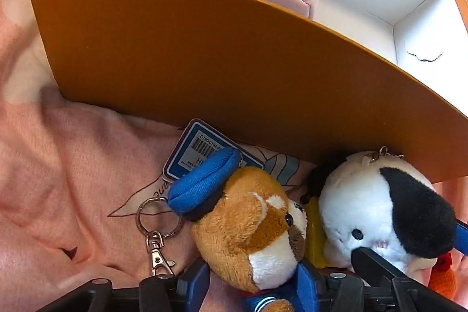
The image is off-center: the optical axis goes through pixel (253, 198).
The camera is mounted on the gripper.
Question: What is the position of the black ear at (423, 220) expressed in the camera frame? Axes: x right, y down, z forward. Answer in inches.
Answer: (3.3, 0.5, 5.1)

